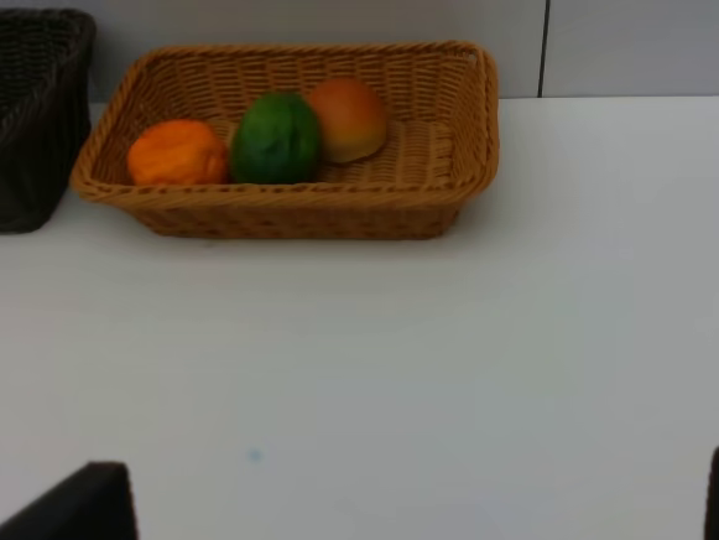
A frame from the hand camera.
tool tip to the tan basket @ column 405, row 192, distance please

0.375 metres.

